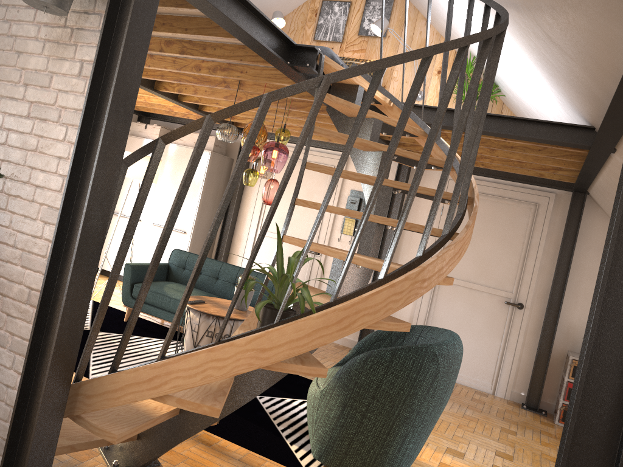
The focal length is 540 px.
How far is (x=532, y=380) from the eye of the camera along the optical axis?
5721 mm

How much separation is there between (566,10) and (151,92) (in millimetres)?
4150

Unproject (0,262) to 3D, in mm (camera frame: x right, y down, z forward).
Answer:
(-1376, 232, 2384)

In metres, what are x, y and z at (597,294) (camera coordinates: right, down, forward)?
(0.75, 0.22, 1.42)

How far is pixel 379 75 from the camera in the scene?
2271 millimetres

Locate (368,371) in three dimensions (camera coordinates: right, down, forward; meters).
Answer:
(0.32, 0.92, 3.08)

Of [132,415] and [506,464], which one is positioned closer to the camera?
[132,415]

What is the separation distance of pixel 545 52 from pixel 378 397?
2347mm

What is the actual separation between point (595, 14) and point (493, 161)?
3.03 m

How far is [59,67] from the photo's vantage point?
236 cm

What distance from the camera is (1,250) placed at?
2388 mm

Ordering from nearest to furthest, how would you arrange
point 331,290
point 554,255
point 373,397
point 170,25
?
point 331,290 < point 373,397 < point 170,25 < point 554,255

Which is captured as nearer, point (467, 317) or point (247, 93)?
point (247, 93)

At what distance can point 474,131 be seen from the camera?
2764mm

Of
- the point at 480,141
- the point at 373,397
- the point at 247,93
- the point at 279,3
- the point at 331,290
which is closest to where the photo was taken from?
the point at 331,290

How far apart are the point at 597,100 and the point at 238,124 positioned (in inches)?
181

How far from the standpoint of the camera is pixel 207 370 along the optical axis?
213 cm

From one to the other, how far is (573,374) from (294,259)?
429 centimetres

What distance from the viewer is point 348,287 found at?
283 centimetres

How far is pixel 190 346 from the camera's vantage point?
4068 millimetres

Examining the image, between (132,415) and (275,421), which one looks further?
(275,421)

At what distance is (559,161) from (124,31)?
3.87m

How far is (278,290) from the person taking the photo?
2347 millimetres
